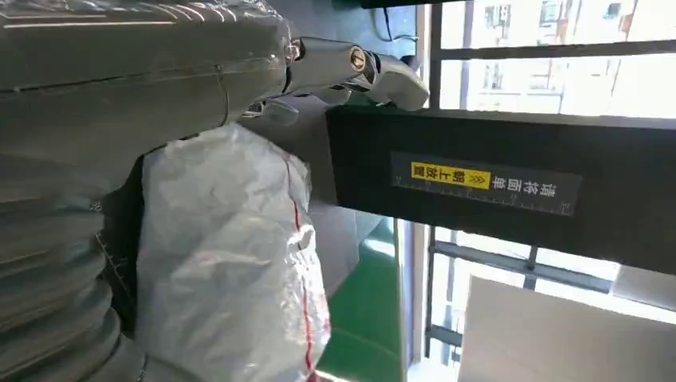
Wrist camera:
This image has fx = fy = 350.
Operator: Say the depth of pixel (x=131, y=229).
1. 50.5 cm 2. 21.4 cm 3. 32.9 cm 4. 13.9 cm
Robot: 2
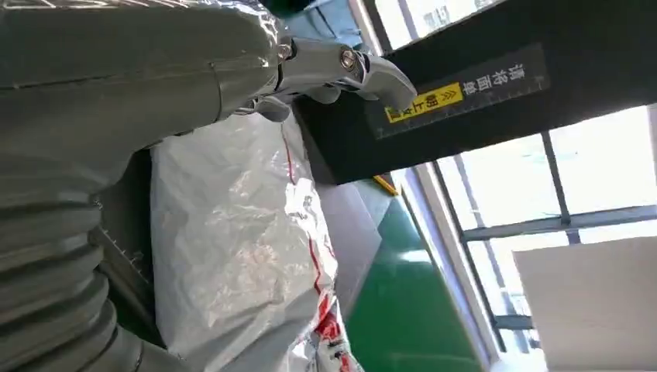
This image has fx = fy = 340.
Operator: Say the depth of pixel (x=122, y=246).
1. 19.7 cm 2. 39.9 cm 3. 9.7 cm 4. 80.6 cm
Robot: 1
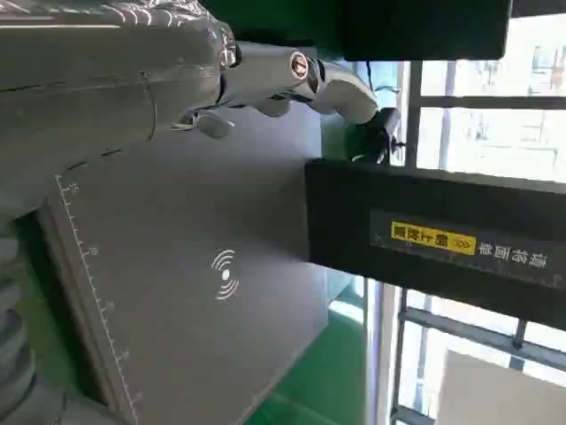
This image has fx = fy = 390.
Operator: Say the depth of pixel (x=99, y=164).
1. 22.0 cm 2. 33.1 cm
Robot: 1
